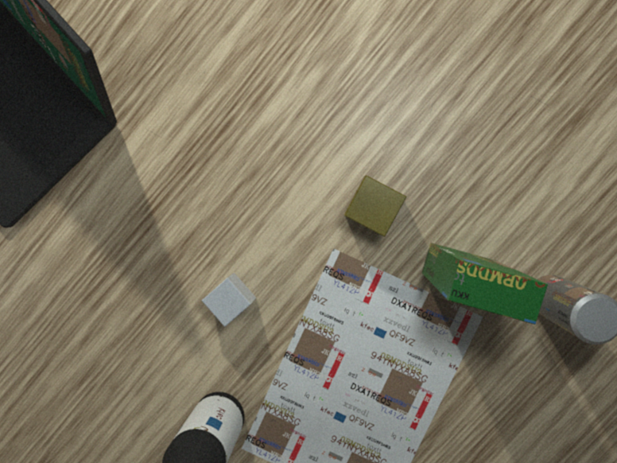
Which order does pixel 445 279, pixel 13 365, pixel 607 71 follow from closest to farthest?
1. pixel 445 279
2. pixel 607 71
3. pixel 13 365

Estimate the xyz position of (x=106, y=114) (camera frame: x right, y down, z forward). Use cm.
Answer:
(-25.1, -14.4, 66.9)

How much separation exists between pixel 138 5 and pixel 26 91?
0.595 feet

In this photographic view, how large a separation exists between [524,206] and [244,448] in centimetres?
48.3

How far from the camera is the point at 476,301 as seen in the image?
1.684 ft

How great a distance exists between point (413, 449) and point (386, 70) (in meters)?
0.49

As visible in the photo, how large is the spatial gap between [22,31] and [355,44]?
42.6 cm

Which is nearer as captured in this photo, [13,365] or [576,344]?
[576,344]

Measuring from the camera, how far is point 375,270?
2.280 ft

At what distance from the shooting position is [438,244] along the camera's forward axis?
2.255ft

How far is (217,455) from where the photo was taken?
1.924 feet

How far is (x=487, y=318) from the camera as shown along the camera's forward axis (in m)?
0.69

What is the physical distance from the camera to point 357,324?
0.70 meters

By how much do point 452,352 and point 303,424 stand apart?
0.22 metres

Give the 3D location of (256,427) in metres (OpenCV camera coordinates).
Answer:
(-0.069, 0.262, 0.721)

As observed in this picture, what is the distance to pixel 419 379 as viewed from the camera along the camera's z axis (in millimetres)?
702

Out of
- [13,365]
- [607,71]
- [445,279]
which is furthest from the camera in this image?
[13,365]

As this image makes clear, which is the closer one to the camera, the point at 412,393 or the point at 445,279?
the point at 445,279

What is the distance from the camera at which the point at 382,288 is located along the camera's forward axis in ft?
2.28

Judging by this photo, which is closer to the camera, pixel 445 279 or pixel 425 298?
pixel 445 279

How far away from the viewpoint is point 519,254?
68.2cm

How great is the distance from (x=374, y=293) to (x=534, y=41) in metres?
0.37

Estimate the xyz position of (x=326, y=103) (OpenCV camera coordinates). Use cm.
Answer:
(2.3, -16.2, 68.3)
